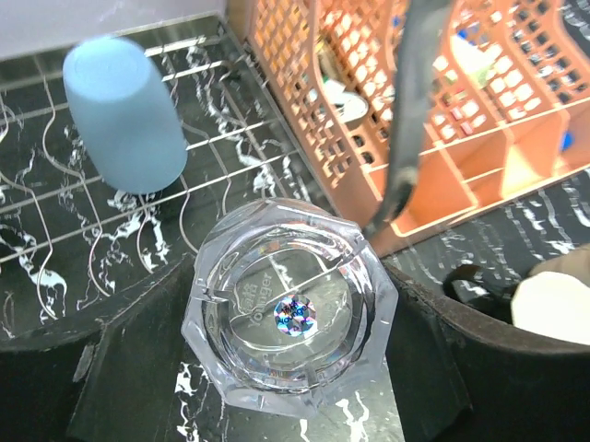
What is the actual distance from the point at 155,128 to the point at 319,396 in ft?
0.68

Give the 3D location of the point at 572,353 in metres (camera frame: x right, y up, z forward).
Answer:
(0.036, -0.017, 0.045)

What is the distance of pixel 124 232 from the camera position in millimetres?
341

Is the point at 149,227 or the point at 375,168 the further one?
the point at 149,227

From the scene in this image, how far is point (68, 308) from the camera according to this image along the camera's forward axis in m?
0.31

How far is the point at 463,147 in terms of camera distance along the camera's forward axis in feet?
1.16

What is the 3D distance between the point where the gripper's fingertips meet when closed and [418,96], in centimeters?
11.3

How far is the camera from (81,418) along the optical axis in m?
0.07

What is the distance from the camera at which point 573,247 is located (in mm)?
420

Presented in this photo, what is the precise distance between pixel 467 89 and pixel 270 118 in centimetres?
21.2

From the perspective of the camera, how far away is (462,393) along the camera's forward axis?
0.238 ft

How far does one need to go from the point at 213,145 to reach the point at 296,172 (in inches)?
3.72

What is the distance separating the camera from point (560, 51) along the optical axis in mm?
423

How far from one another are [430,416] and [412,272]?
30.1cm

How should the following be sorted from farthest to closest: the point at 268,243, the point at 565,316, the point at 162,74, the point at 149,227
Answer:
1. the point at 162,74
2. the point at 149,227
3. the point at 565,316
4. the point at 268,243

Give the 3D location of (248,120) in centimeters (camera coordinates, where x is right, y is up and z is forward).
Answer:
(-4.5, 11.7, 40.9)

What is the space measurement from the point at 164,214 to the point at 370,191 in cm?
19.7

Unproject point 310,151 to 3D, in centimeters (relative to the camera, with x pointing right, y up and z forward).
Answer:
(2.4, 7.7, 39.0)

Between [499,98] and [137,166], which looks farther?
[499,98]

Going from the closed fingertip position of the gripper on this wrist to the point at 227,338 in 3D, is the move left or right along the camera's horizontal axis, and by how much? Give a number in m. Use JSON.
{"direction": "left", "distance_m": 0.018}

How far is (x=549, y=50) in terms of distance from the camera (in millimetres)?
444

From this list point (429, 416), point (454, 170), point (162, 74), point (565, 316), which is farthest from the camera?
point (162, 74)

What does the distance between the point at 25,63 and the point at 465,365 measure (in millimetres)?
487

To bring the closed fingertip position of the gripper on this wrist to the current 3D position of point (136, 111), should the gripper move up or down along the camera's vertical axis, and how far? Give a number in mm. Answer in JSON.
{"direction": "up", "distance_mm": 90}

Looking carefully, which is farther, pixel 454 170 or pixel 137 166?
pixel 454 170

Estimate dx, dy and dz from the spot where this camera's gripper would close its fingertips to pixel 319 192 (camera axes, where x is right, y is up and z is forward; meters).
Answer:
(0.035, 0.052, 0.241)

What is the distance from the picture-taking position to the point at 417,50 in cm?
16.6
